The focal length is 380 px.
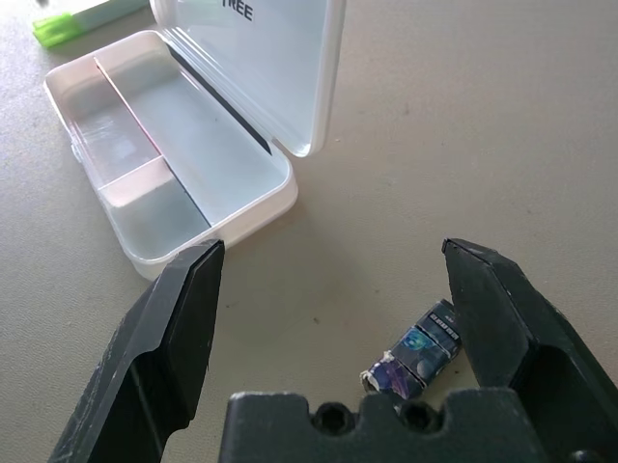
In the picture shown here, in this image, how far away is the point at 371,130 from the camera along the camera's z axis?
214 mm

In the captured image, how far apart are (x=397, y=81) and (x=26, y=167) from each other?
0.238m

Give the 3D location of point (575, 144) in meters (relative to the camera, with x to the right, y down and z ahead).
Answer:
(0.135, -0.043, 0.187)

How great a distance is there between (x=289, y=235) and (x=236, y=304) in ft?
0.132

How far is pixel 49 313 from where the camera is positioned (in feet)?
0.568

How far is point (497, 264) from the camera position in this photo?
0.305ft

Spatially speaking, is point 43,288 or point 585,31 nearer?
point 43,288

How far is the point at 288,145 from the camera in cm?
18.6

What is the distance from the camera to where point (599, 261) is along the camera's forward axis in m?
0.150

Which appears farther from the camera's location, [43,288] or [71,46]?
[71,46]

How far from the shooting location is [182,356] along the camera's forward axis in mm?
84

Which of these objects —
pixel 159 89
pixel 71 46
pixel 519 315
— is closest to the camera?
pixel 519 315

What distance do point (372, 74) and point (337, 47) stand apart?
11.2 cm

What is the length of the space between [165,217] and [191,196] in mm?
17

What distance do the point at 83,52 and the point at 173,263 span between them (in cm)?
30.3

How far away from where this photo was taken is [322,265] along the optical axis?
16.8cm

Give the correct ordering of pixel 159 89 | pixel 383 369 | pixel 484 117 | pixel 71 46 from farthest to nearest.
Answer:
1. pixel 71 46
2. pixel 159 89
3. pixel 484 117
4. pixel 383 369

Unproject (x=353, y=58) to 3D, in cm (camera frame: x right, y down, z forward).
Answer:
(3.4, -11.7, 25.5)

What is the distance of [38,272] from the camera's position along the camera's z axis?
188 millimetres

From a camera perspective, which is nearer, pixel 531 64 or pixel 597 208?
pixel 597 208

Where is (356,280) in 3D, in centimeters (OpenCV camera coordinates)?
(2.3, 2.1, 16.2)

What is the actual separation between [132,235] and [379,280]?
123mm

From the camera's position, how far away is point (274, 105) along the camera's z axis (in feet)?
0.615
